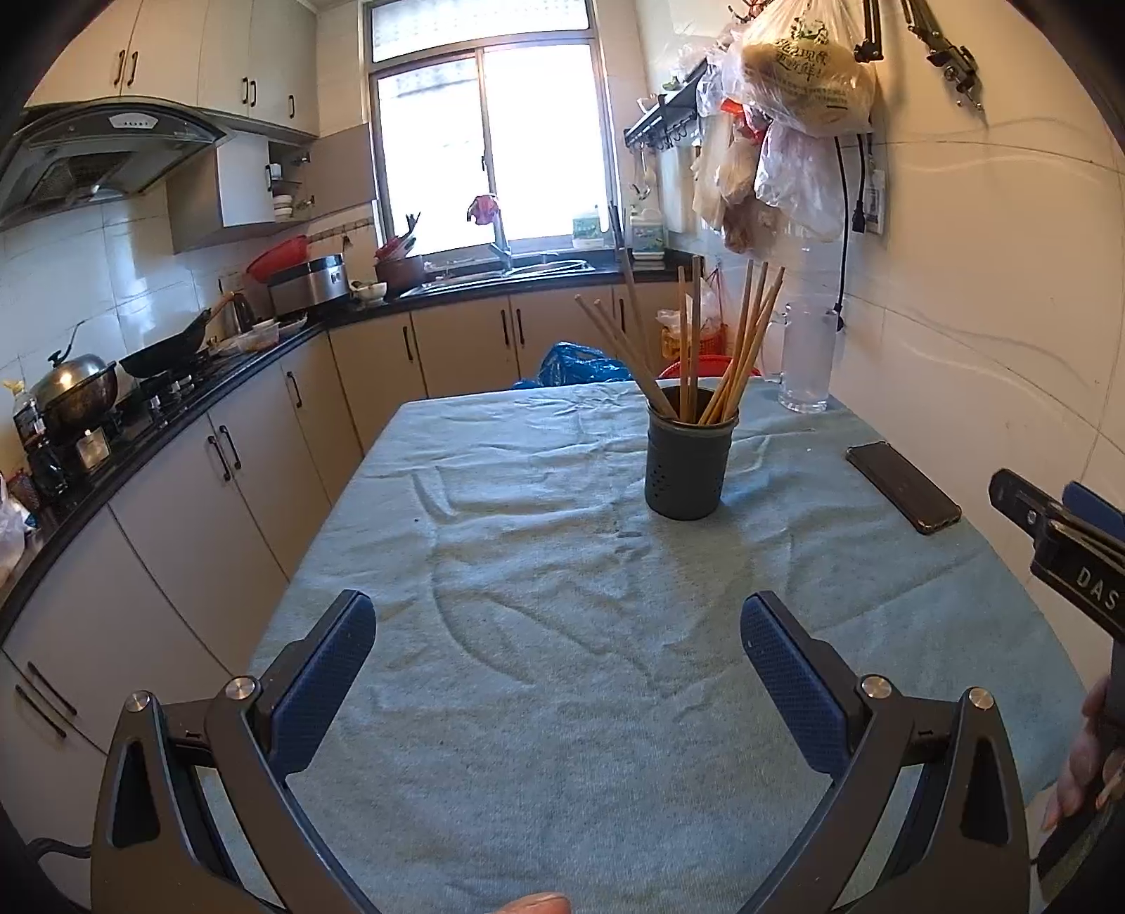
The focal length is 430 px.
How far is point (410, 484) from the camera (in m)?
0.47
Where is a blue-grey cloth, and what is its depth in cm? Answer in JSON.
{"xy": [560, 715], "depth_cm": 23.3}
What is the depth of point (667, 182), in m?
1.46
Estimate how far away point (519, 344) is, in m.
1.52
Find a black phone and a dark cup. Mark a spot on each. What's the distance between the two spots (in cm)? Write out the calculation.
Black phone: pixel (892, 474), depth ≈ 39.2 cm
Dark cup: pixel (685, 474), depth ≈ 35.8 cm
Gap across the image ≈ 27.8 cm
Depth gap = 39.2 - 35.8 = 3.4 cm
Total distance = sqrt(gap across the image^2 + depth gap^2) = sqrt(27.8^2 + 3.4^2) = 28.0 cm
